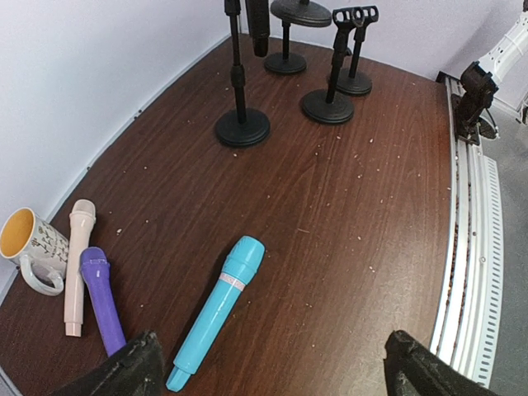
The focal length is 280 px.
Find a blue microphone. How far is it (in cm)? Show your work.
Position in the image: (244, 259)
Edges: (202, 309), (225, 321)
Size in pixels = √((225 − 202)² + (321 − 309)²) = 26 px
Physical size ≈ 3.3 cm
Distance = focal length × physical size / size in pixels = 280 × 3.3 / 26 = 35.5 cm
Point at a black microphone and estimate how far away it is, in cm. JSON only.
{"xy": [259, 11], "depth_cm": 32.2}
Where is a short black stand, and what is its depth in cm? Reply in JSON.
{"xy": [242, 127], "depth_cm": 52.7}
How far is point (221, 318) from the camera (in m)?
0.331
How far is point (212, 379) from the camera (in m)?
0.311
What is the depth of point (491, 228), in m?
0.414
